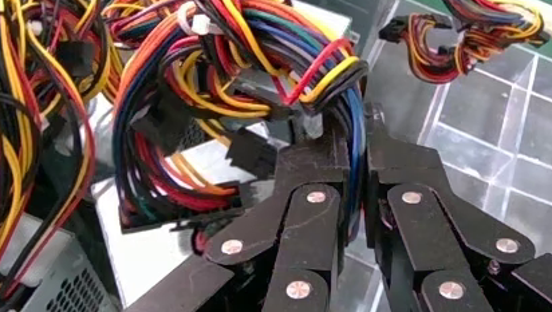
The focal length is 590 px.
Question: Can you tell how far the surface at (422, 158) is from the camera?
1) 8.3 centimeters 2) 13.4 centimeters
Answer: 2)

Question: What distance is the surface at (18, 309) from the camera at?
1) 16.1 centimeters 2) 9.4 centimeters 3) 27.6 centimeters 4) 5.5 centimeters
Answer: 3)

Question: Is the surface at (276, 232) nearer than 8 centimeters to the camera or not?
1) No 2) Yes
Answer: 1)

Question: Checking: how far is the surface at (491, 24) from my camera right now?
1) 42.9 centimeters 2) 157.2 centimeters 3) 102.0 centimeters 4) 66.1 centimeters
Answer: 1)

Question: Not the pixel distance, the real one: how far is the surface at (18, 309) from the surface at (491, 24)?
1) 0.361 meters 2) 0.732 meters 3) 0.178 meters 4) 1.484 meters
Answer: 1)

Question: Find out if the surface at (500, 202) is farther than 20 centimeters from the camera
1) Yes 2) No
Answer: 1)

